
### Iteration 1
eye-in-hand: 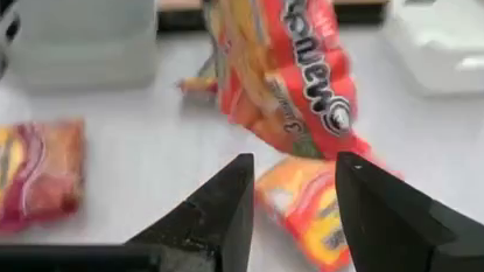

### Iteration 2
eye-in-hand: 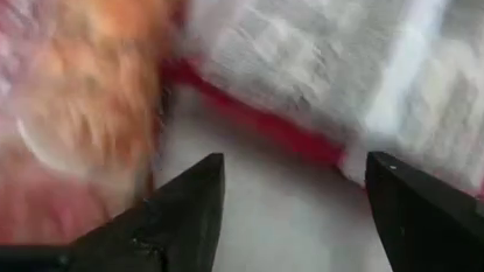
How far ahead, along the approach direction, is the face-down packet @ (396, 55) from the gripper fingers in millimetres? 16 mm
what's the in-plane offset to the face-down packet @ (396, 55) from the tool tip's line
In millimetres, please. 31 mm to the right and 29 mm up
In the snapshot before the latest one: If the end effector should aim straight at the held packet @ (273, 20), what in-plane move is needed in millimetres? 5 mm to the left and 38 mm up
